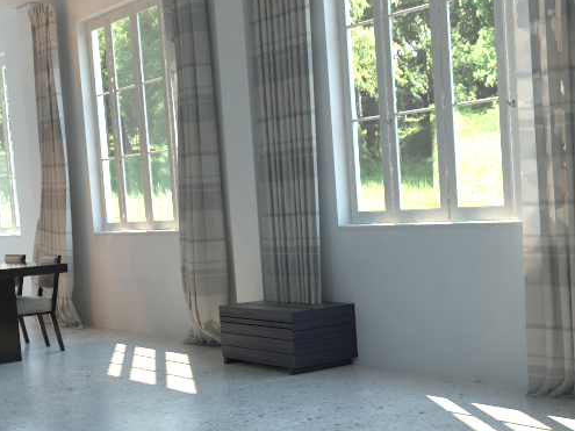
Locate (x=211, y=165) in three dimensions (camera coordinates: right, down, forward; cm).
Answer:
(-56, -37, 799)

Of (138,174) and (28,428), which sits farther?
(138,174)

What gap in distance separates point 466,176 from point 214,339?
9.79 feet

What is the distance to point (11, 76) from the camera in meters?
11.7

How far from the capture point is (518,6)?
17.4 feet

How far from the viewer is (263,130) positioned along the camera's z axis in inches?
289

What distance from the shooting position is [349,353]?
22.1 feet

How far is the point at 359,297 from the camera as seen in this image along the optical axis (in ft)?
22.1

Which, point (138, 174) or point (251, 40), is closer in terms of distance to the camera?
point (251, 40)

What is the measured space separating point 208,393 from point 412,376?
4.01 feet

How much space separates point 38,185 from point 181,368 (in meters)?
4.38

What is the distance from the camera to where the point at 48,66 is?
10332 mm

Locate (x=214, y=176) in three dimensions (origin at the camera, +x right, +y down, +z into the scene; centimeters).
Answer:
(-55, -30, 799)

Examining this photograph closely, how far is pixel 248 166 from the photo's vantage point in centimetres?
753

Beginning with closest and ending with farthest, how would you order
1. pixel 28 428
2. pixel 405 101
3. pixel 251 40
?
pixel 28 428, pixel 405 101, pixel 251 40

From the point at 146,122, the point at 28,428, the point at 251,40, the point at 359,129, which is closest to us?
the point at 28,428

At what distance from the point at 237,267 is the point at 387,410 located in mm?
2750

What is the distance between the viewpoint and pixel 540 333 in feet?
17.2

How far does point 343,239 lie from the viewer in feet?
22.4

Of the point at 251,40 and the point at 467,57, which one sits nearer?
the point at 467,57

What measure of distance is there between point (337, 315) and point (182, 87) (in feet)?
8.03

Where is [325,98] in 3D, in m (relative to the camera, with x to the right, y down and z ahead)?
(0.26, -0.77, 6.90)

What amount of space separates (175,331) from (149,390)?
2.54 metres
